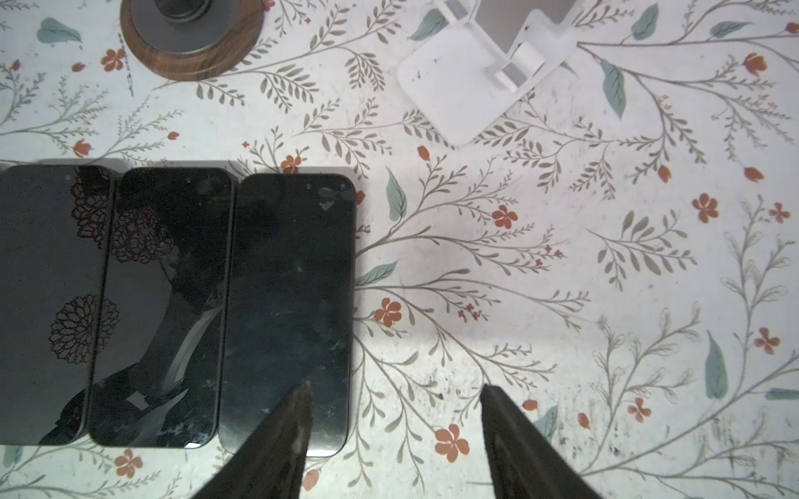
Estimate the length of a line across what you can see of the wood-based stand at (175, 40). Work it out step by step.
Real span ≈ 8.5 cm
Opposite edges: (125, 40), (256, 40)
Span in pixels = 256 - 125 = 131 px
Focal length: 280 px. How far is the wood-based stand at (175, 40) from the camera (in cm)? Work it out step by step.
Depth = focal length × real span / span in pixels = 280 × 8.5 / 131 = 18.2 cm
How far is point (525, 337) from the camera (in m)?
0.165
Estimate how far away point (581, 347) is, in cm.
16.4
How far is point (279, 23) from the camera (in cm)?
19.3
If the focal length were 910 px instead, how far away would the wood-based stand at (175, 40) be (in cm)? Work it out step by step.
Depth = focal length × real span / span in pixels = 910 × 8.5 / 131 = 59.0 cm
